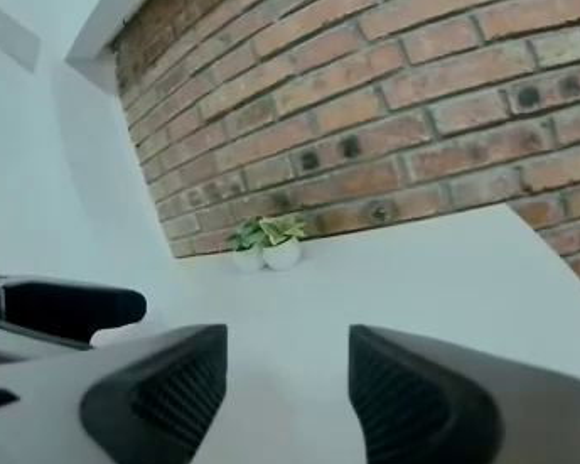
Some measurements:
Report the depth value at point column 418, row 388. Answer in inches. No need to be exact. Leave out the unit.
3
At what distance from the camera does point column 343, row 262 appear in inches? No need to be exact. Leave out the unit.
14
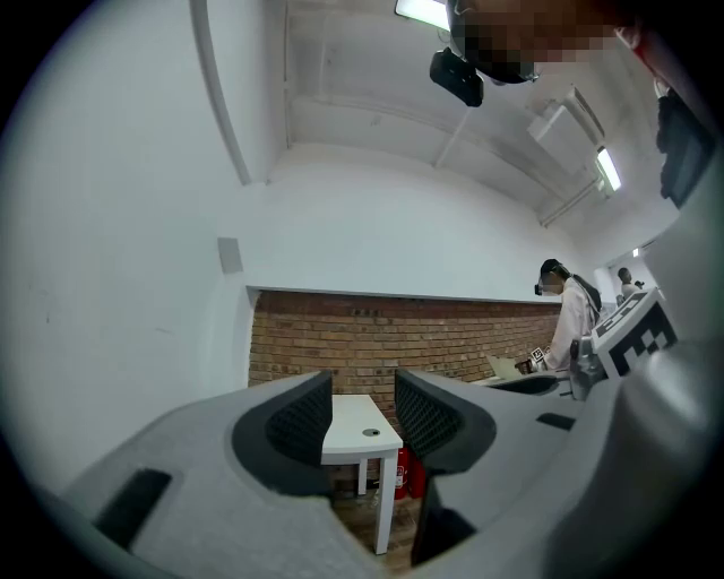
Report the depth value at point column 408, row 327. Answer in inches. No need to be exact. Leave out the unit.
48
At what distance from the camera does point column 325, row 346 appear in inches? No need to be exact. Leave out the unit.
43
